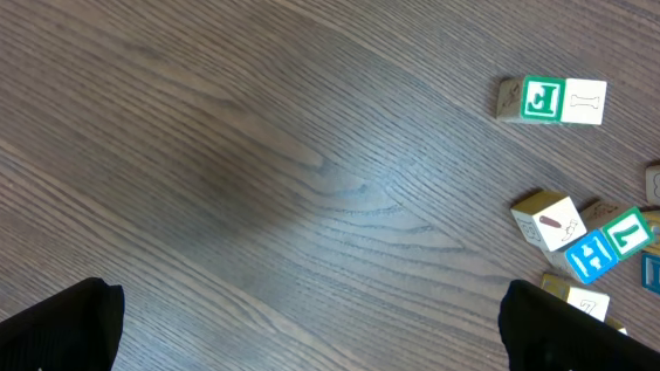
To grasp the letter cube seen at (547, 214), the gripper must open about 3.9 cm.
The letter cube seen at (547, 214) is at a depth of 27.0 cm.
